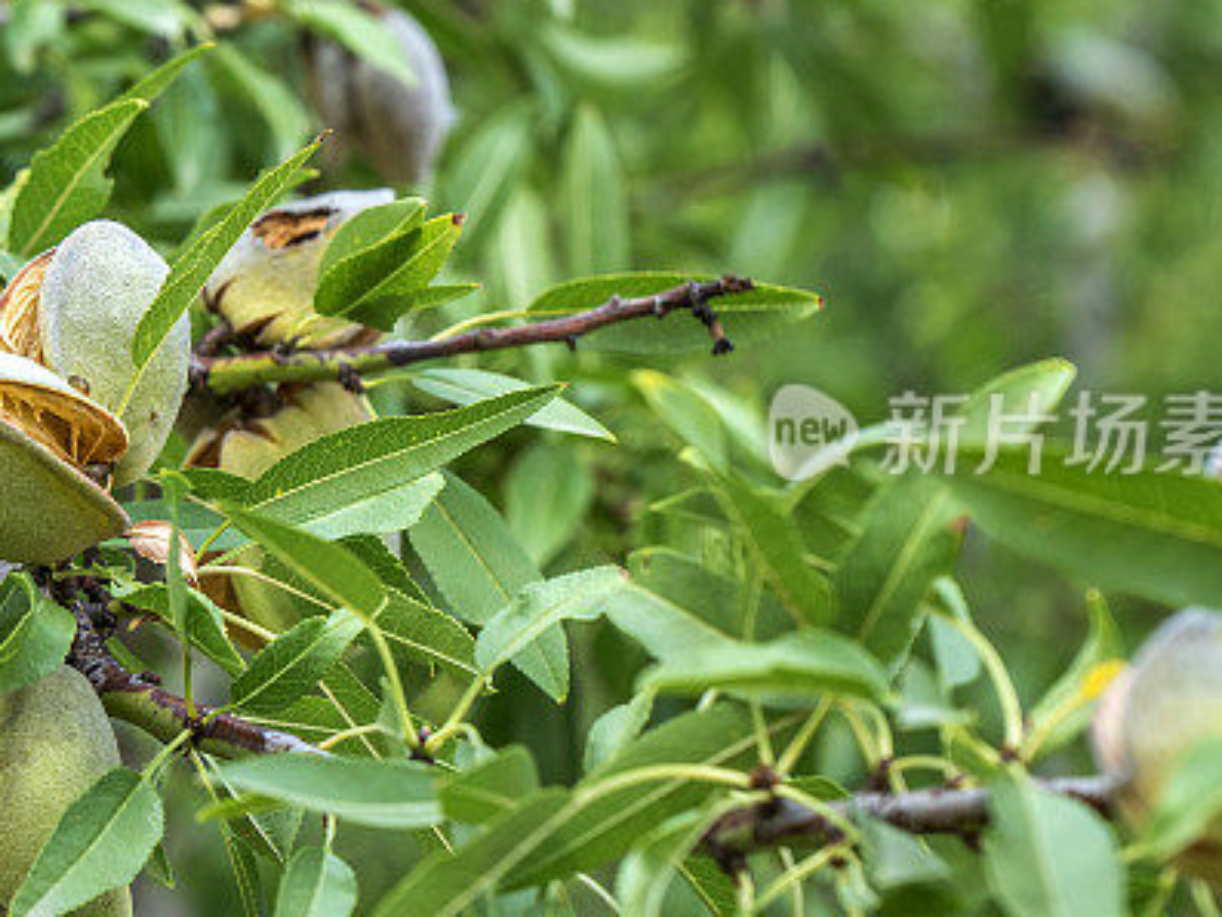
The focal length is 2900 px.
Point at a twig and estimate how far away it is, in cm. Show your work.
Pixel: (460, 343)
Opposite edges: (195, 380), (755, 287)
Size in pixels = sqrt((755 - 195)^2 + (380 - 287)^2) = 568 px
Physical size: about 9.0 cm
Distance = focal length * physical size / size in pixels = 2900 * 9.0 / 568 = 46.0 cm
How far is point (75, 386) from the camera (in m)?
0.412
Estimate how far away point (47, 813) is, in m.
0.398
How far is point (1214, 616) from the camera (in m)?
0.355
